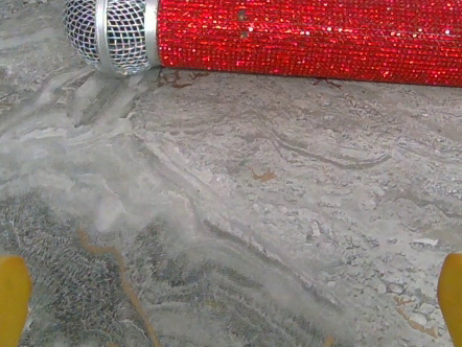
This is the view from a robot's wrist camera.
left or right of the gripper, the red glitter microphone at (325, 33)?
Right
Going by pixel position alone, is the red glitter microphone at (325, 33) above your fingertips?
Yes
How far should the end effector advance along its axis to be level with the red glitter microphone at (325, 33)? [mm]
111 mm
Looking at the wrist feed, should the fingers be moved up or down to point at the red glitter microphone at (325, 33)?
Up
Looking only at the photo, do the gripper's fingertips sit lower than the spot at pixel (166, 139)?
Yes
